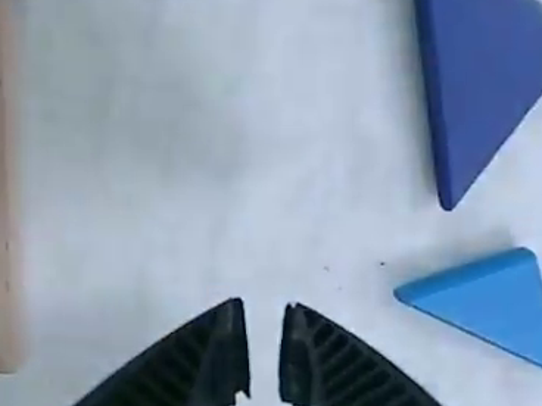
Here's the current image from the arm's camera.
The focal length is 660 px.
<question>how far is it the surface at column 71, row 78 to the dark blue triangle at pixel column 476, row 41
A: 15 cm B: 9 cm</question>
<answer>B: 9 cm</answer>
<question>How far is the dark blue triangle at pixel column 476, row 41 from where the picture was taken?
A: 26 cm B: 8 cm C: 15 cm</question>
<answer>C: 15 cm</answer>
<question>Estimate the real-world distance between the smaller light blue triangle at pixel column 492, row 305 and the surface at column 75, row 28.
A: 19 cm B: 7 cm C: 12 cm</question>
<answer>C: 12 cm</answer>
<question>The surface at column 494, row 403 from the surface at column 311, row 59, distance?
A: 5 cm B: 20 cm C: 2 cm D: 10 cm</question>
<answer>D: 10 cm</answer>
<question>Work out how far the surface at column 75, row 28 is from the camera's viewpoint.
A: 15 cm B: 10 cm</question>
<answer>A: 15 cm</answer>
<question>What's the distance from my viewpoint to the smaller light blue triangle at pixel column 492, row 305?
A: 9 cm B: 3 cm C: 16 cm D: 6 cm</question>
<answer>C: 16 cm</answer>
